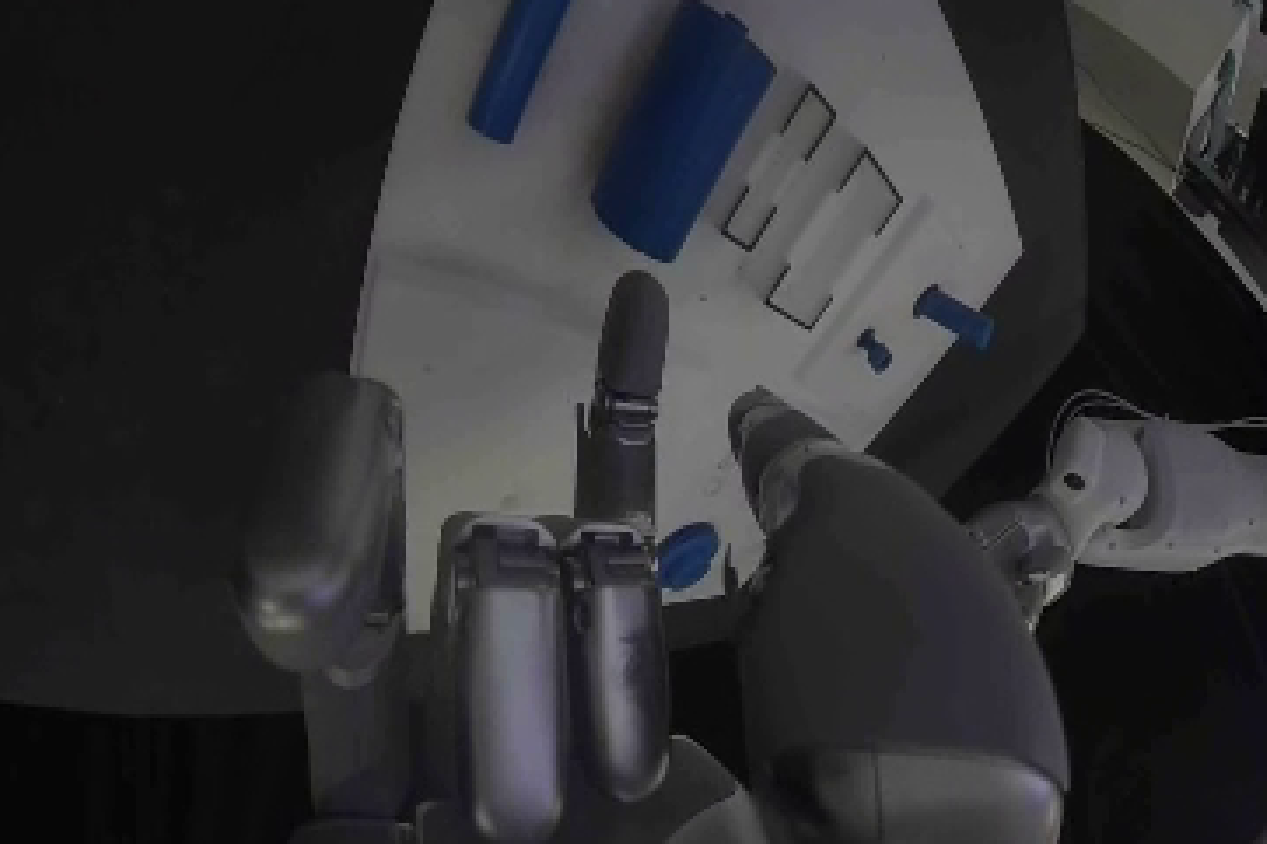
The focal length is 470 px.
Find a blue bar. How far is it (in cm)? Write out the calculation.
Pixel: (705, 78)
Opposite edges: (627, 238), (736, 19)
Apparent span = sqrt((736 - 627)^2 + (238 - 19)^2) = 245 px
Real span: about 5.9 cm
Depth = focal length * real span / apparent span = 470 * 5.9 / 245 = 11.3 cm
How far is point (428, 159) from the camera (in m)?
0.115
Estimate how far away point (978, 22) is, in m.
0.151
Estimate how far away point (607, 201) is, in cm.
13.0
